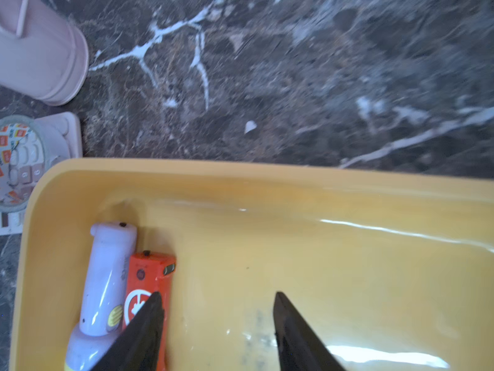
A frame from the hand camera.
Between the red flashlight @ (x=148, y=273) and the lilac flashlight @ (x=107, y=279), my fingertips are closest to the red flashlight.
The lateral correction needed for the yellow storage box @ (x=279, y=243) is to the right.
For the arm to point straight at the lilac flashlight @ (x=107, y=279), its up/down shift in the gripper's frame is 6.2 centimeters down.
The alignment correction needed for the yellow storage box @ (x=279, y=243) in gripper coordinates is 4.9 centimeters right and 2.6 centimeters down.
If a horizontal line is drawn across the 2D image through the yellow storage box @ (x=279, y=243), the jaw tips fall below it.
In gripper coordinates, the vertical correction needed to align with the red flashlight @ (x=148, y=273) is 5.1 centimeters down.
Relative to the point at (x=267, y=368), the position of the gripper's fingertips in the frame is higher.
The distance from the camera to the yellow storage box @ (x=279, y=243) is 16.6 centimeters.
